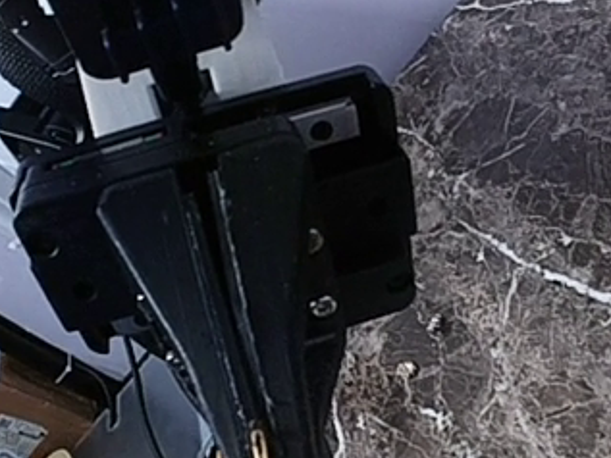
**Let me know the depth of point (573,226). Roughly is fine.**
The camera is 39cm from point (573,226).

**Is point (299,193) nearer the camera than point (60,81), or is it the reverse?**
Closer: point (299,193)

**Which is nearest the camera out of point (581,389) and point (430,226)?**
It's point (581,389).

**the depth at point (18,328)? Roughly is fine.**
It's 77cm away.

**What's the depth to point (401,199)? Roughly is fine.**
The camera is 18cm from point (401,199).

**How far would I have to move to get from point (401,199) to point (299,193) in a straight line? Roughly is fine.**
It comes to 5cm.

**Length of the straight line joining point (60,81) and point (18,328)? Roughly is fine.**
It comes to 63cm.

